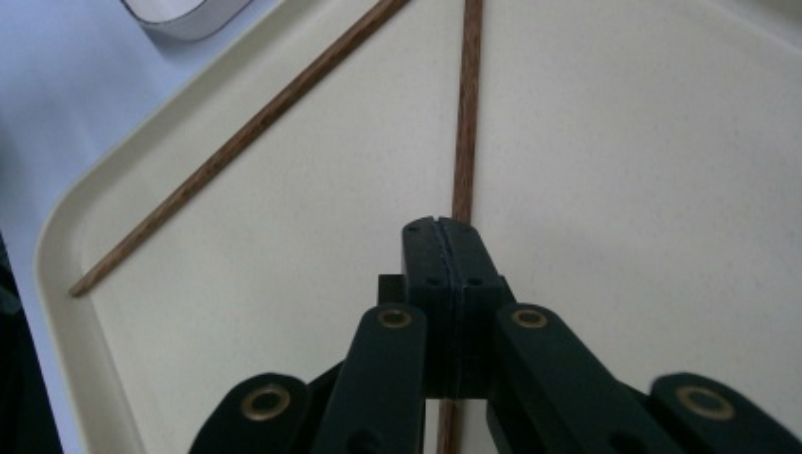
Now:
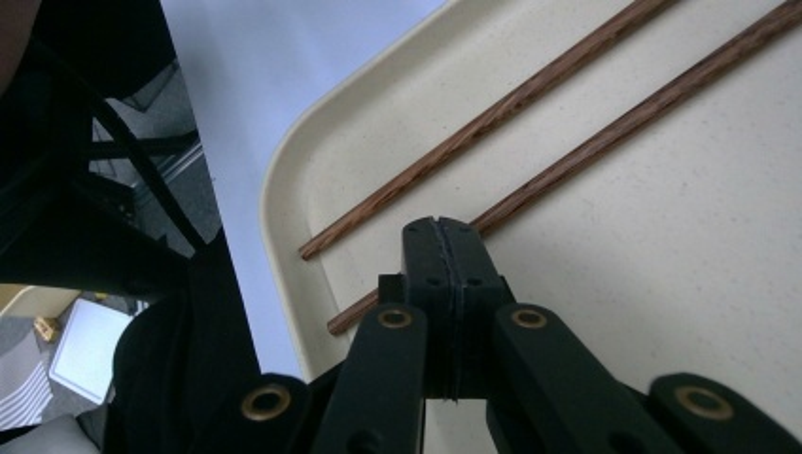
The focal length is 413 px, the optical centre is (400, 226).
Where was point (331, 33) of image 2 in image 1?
[101, 119]
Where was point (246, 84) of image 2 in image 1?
[35, 163]
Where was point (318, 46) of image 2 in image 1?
[92, 130]
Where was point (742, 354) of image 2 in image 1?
[319, 308]
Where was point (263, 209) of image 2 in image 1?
[37, 265]
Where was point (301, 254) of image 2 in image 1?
[71, 293]
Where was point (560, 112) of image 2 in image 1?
[240, 172]
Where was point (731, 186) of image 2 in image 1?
[320, 210]
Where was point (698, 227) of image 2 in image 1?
[304, 237]
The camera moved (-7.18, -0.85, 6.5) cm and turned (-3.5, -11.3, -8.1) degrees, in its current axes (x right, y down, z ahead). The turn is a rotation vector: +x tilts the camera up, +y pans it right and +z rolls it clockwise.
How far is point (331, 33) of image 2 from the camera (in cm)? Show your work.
Match in image 1: (101, 119)
Lens distortion: small
With the camera's turn undone = (101, 119) rotated by (3.5, 11.3, 8.1) degrees = (224, 72)
Parallax in x = 224 - 331 = -107 px
Pixels from centre = 224 - 400 = -176 px
Depth = (focal length * move right - pixels from centre * move ahead) / parallax = (413 * (-7.18) - (-176) * 6.5) / (-107) = (-2965.34 - (-1144)) / (-107) = -1821.34 / (-107) = 17.0 cm
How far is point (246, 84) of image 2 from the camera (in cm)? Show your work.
Match in image 1: (35, 163)
Lens distortion: small
With the camera's turn undone = (35, 163) rotated by (3.5, 11.3, 8.1) degrees = (168, 107)
Parallax in x = 168 - 246 = -78 px
Pixels from centre = 168 - 400 = -232 px
Depth = (focal length * move right - pixels from centre * move ahead) / parallax = (413 * (-7.18) - (-232) * 6.5) / (-78) = (-2965.34 - (-1508)) / (-78) = -1457.34 / (-78) = 18.7 cm
